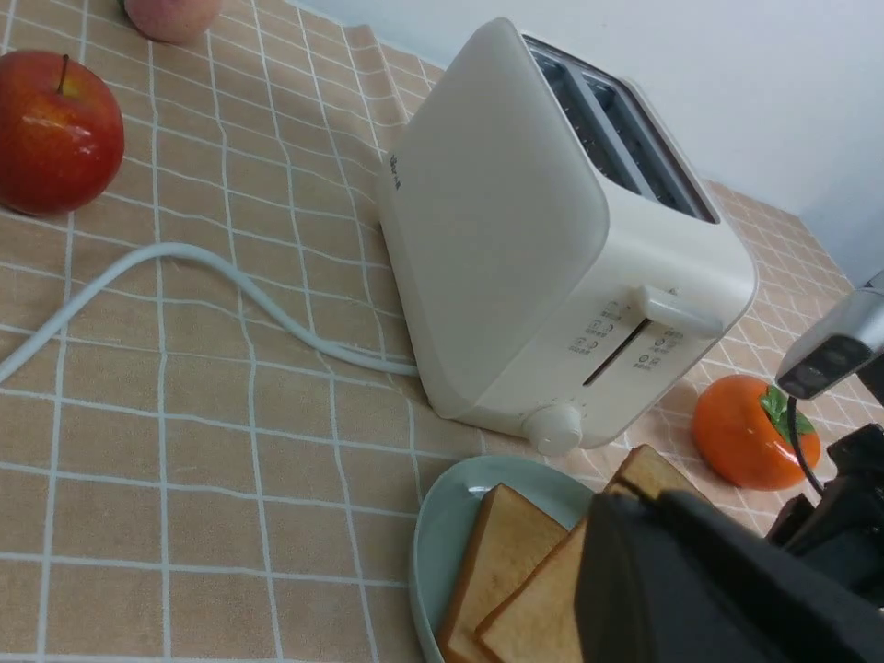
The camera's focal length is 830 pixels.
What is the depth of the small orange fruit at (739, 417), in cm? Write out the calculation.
Actual size ≈ 8.0 cm
Opposite edges: (730, 375), (755, 489)
Apparent size = sqrt((755 - 730)^2 + (489 - 375)^2) = 117 px
Depth = focal length * actual size / apparent size = 830 * 8.0 / 117 = 56.8 cm
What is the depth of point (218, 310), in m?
0.452
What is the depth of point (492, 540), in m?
0.422
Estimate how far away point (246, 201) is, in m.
0.534
